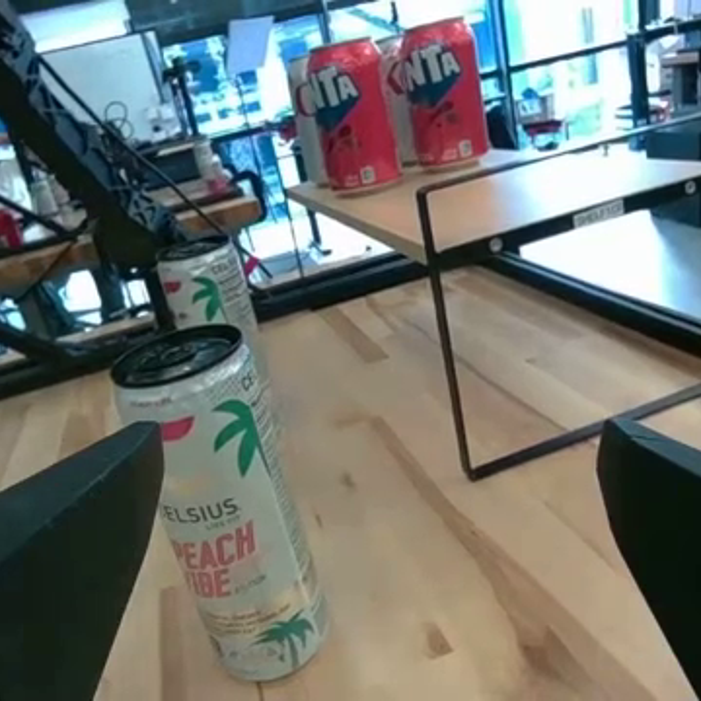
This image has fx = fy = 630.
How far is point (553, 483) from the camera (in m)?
0.368
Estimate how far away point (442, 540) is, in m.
0.346
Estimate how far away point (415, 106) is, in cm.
54.8
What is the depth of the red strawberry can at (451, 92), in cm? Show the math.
True size ≈ 6.2 cm
Endpoints: (409, 98), (480, 89)
Size in the image = √((480 − 409)² + (98 − 89)²) = 72 px
Distance from the camera = focal length × true size ÷ size in the image = 630 × 6.2 ÷ 72 = 54.2 cm
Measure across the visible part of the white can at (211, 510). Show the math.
True size ≈ 4.9 cm
Endpoints: (166, 528), (284, 482)
Size in the image = √((284 − 166)² + (528 − 482)²) = 127 px
